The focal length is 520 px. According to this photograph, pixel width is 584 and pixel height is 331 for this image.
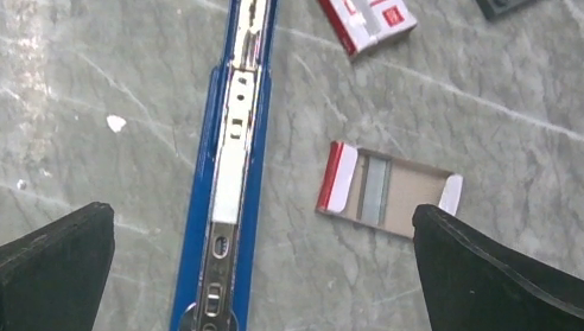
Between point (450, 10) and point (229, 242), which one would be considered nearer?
point (229, 242)

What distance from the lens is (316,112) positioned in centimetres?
28.0

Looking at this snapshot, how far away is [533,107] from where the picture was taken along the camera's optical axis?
0.992 ft

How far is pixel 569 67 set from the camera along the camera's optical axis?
0.310 metres

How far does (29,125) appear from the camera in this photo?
25.4cm

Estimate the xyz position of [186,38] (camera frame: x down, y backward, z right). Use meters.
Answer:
(-0.068, -0.273, -0.056)

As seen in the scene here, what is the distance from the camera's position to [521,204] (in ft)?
0.960

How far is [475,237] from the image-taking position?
11.5 cm

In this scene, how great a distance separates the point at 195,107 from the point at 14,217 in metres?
0.103

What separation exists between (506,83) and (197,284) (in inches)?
8.15

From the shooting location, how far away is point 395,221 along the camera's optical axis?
0.275m

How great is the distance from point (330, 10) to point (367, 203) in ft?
0.352

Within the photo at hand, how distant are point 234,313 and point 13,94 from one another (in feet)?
0.510

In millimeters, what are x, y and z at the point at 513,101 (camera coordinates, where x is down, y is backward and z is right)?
(-37, -301, 128)

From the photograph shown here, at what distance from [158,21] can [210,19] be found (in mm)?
28

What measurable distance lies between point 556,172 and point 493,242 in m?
0.216

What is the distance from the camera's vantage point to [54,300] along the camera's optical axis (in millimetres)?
112

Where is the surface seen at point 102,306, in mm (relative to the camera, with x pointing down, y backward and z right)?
(68, -248, -92)

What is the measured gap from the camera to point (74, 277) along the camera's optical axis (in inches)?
4.81

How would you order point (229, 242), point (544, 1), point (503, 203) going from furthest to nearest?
point (544, 1), point (503, 203), point (229, 242)

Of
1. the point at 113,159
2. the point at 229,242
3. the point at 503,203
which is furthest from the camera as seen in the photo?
the point at 503,203

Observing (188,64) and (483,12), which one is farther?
(483,12)
